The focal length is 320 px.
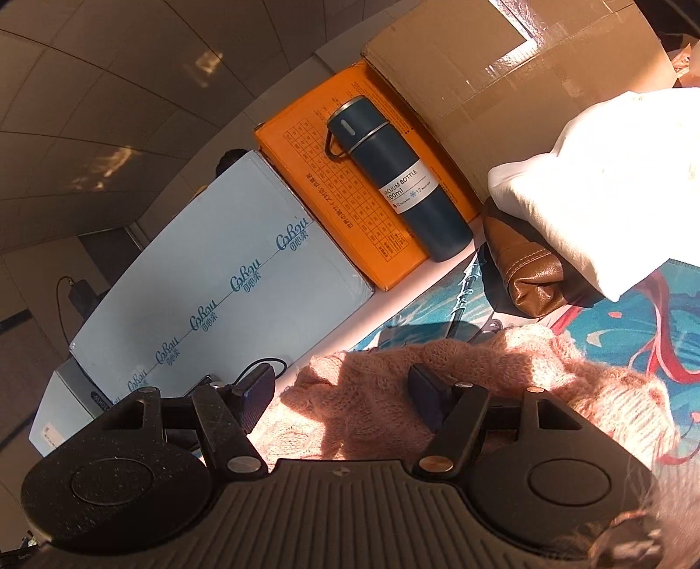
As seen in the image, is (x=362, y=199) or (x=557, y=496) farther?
(x=362, y=199)

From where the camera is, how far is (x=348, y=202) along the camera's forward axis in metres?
0.43

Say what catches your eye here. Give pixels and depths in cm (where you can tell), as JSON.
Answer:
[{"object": "orange box", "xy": [315, 145], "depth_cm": 41.7}, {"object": "folded white garment", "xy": [613, 184]}, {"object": "brown leather bag", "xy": [530, 267], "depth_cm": 17.7}, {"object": "vacuum bottle", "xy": [398, 180], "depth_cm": 36.5}]

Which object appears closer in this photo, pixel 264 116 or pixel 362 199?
pixel 362 199

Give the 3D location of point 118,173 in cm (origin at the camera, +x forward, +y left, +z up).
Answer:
(271.2, 231.8, 125.0)

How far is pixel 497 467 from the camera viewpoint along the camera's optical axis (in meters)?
0.05

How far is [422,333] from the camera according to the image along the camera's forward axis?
0.29 metres

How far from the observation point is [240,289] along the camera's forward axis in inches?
18.09

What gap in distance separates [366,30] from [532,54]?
432.9 centimetres

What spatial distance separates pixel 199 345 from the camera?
1.519ft

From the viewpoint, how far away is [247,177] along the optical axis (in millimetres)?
439

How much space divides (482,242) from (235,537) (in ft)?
1.25

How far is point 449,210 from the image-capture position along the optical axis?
377 mm

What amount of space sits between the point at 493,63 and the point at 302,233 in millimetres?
353

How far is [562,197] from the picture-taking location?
6.79 inches

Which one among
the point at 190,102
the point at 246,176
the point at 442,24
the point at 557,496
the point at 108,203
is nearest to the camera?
the point at 557,496

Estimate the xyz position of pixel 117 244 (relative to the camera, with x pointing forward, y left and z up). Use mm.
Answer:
(3535, 2889, 623)

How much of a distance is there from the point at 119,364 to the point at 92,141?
2.66 metres
